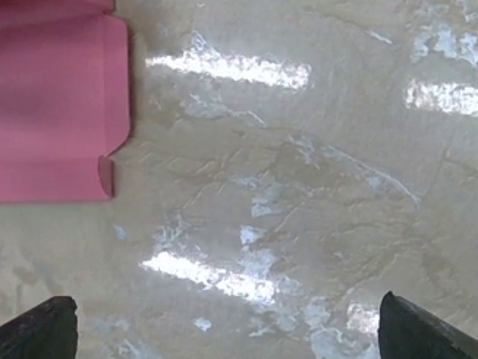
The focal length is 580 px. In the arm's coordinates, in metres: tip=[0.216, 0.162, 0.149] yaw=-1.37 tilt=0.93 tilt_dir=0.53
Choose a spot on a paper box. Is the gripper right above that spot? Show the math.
Paper box: at (24, 97)
Where the gripper would land: (342, 266)
Error right in the image ≈ -0.188 m
Error up in the image ≈ 0.095 m
Image right, in the arm's axes = (cos(yaw), sin(yaw)) = (cos(-1.37), sin(-1.37)) = (0.199, -0.980)
Image up, in the arm's axes = (-sin(yaw), cos(yaw)) = (0.980, 0.199)
Move = error right × image right + error up × image up = -0.188 × (0.199, -0.980) + 0.095 × (0.980, 0.199) = (0.056, 0.203) m
Target = tip + move = (0.216, 0.162) + (0.056, 0.203) = (0.272, 0.365) m
Length of the move = √(0.056² + 0.203²) = 0.211 m
Lined up (within 0.02 m)? 0.211 ≥ 0.02, so no
